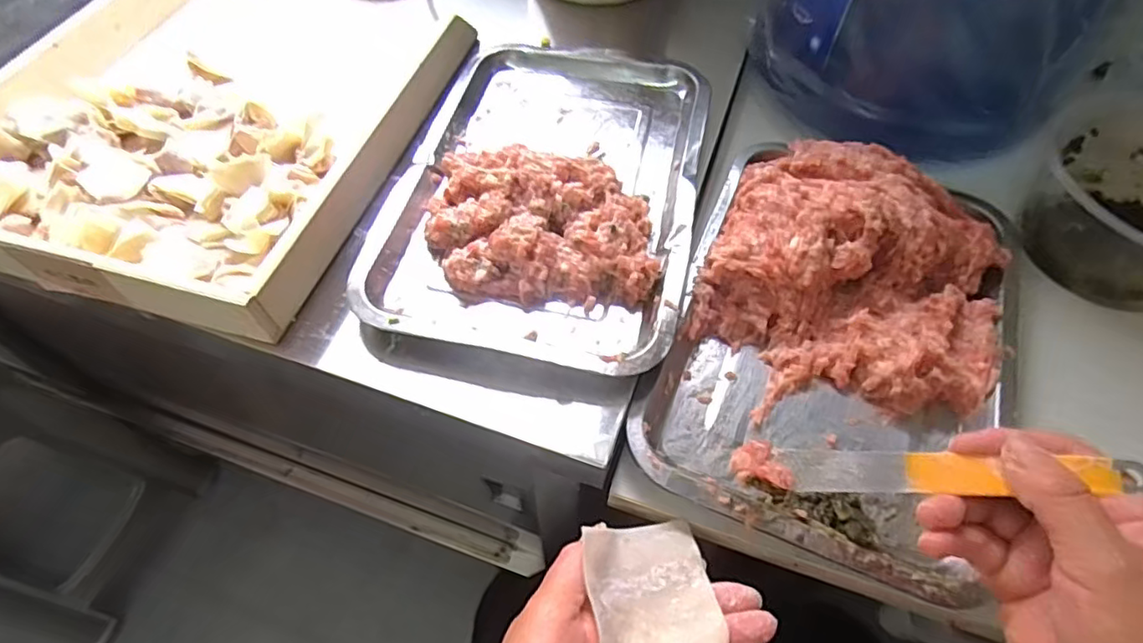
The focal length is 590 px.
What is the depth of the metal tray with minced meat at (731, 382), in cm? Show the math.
Edge pixels: (629, 443), (986, 595)
Physical size ≈ 24.3 cm
Size in pixels = √((986 - 629)² + (595 - 443)²) = 388 px
Distance from the camera = focal length × physical size / size in pixels = 590 × 24.3 / 388 = 37.0 cm
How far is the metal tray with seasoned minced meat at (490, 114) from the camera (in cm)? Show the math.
Edge pixels: (371, 223), (686, 286)
Physical size ≈ 22.8 cm
Size in pixels = √((686 - 371)² + (286 - 223)²) = 321 px
Distance from the camera = focal length × physical size / size in pixels = 590 × 22.8 / 321 = 41.9 cm
